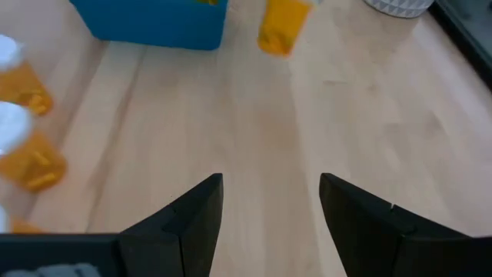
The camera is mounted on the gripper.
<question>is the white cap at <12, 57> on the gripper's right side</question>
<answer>no</answer>
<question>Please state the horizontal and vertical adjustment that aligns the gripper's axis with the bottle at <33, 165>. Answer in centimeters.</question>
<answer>left by 17.5, down by 2.9</answer>
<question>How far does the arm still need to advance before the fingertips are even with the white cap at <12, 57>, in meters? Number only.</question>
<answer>0.114</answer>
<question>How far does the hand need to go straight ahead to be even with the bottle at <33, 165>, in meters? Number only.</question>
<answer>0.075</answer>
